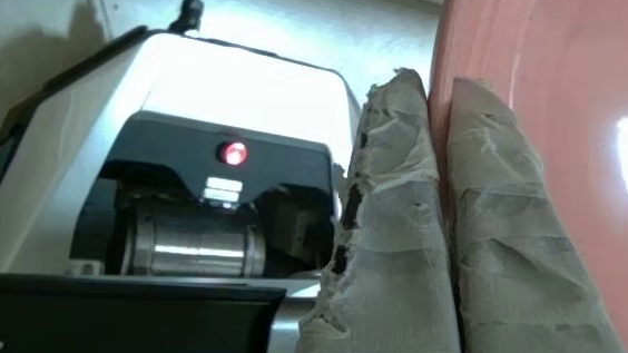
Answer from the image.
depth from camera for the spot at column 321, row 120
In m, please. Depth: 0.903 m.
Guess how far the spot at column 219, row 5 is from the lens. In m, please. Close to 1.043 m.
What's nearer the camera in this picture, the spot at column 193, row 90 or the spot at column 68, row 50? Pretty sure it's the spot at column 193, row 90.
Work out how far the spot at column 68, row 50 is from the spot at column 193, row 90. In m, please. They're about 0.267 m apart.
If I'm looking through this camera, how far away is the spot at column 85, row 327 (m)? Roughly 0.291 m.
